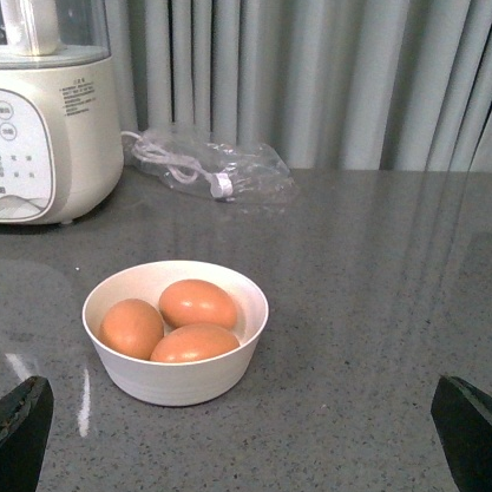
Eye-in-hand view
the egg at (x=190, y=301) camera depth:
32.3 cm.
side shift to align with the bowl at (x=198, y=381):
0.7 cm to the left.
the egg at (x=190, y=301) offset left or right of the gripper:
1.2 cm to the left.
